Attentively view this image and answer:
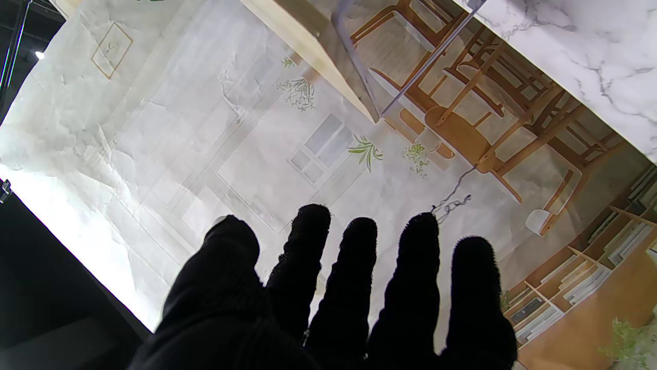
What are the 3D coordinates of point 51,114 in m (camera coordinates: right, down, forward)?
(-0.822, -0.249, 0.836)

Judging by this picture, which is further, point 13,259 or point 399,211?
point 13,259

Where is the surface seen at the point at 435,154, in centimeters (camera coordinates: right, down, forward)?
(24.2, -8.9, 60.1)

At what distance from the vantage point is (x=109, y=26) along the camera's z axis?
0.761m

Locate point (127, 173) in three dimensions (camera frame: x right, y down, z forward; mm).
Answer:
(-537, -64, 768)

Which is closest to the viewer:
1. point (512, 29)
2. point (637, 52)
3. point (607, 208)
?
point (637, 52)

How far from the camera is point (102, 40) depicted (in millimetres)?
768

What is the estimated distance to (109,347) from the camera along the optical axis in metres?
2.411

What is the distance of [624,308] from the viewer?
1.878 ft

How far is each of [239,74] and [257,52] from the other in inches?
2.62

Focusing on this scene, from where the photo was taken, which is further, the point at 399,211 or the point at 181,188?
the point at 181,188

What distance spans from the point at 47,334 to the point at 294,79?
3.138 m

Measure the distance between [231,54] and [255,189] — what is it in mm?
334

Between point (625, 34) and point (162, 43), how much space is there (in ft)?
2.867

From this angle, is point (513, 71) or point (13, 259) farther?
point (13, 259)

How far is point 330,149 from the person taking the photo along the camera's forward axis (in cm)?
64.2

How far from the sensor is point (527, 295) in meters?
0.600

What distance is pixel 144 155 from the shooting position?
75.0cm

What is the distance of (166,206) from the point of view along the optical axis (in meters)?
0.743

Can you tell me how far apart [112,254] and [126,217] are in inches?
5.15

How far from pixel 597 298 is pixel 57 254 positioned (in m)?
3.615

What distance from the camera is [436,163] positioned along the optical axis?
60.2 centimetres

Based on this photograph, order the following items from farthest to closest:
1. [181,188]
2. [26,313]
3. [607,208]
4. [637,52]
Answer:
[26,313], [181,188], [607,208], [637,52]
